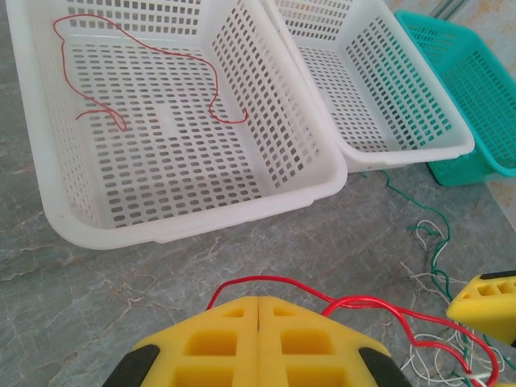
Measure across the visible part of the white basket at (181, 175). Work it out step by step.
Actual size ≈ 26.4 cm
Edges: (29, 131), (303, 83)
Apparent size = √((303 - 29)² + (131 - 83)²) = 278 px
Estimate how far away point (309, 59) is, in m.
0.563
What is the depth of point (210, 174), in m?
0.376
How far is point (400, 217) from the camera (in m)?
0.474
